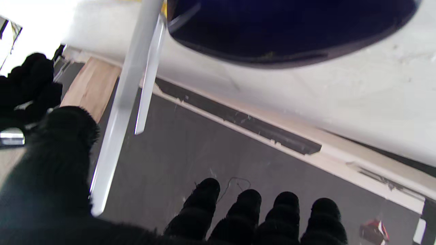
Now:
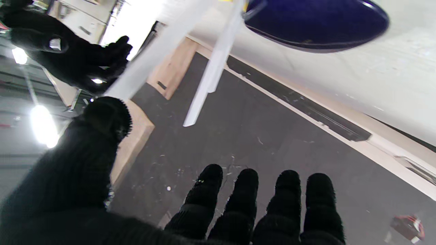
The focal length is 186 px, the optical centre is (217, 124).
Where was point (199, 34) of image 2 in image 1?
[117, 55]
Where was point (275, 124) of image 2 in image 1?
[226, 150]
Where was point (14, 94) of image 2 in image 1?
out of view
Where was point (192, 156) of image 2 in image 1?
[133, 206]
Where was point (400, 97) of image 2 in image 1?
[357, 110]
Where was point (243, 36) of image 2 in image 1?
[171, 55]
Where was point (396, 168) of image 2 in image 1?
[350, 175]
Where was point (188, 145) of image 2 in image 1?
[126, 193]
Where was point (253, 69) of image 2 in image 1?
[190, 91]
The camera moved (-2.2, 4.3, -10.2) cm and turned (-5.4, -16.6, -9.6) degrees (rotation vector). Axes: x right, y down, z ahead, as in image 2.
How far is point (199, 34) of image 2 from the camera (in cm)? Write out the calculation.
Match in image 1: (117, 55)
Lens distortion: small
Corrected for the turn = (117, 55) rotated by (5.4, 16.6, 9.6) degrees = (189, 31)
Parallax in x = 189 - 199 = -10 px
Pixels from centre = 189 - 217 = -28 px
Depth = (focal length * move right - pixels from centre * move ahead) / parallax = (186 * (-2.2) - (-28) * (-10.2)) / (-10) = (-409.2 - 285.6) / (-10) = -694.8 / (-10) = 69.5 cm
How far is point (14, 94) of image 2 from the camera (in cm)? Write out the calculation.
Match in image 1: out of view, so can't triangulate
Depth by eye: about 291.5 cm
